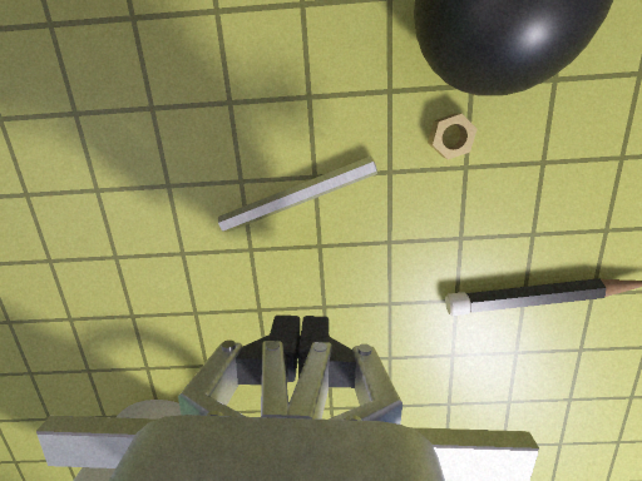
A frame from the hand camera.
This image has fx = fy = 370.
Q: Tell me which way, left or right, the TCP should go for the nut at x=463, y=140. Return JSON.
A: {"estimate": "right"}
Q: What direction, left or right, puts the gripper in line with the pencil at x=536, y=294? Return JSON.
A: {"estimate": "right"}
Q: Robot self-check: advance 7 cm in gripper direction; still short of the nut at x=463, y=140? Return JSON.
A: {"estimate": false}
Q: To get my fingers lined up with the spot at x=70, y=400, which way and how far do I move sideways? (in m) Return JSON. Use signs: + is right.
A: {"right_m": -0.14}
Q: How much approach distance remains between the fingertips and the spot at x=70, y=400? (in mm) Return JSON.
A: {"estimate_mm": 38}
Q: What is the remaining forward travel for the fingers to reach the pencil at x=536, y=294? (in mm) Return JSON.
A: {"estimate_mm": 31}
